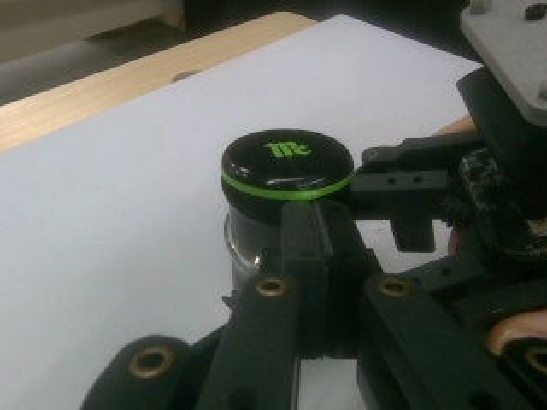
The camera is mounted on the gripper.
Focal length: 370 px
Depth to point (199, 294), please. 20.5 cm.
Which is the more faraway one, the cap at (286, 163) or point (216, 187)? Point (216, 187).
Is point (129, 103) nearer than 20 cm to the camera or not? No.
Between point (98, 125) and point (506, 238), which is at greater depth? Point (98, 125).
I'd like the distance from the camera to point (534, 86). 7.3 cm.
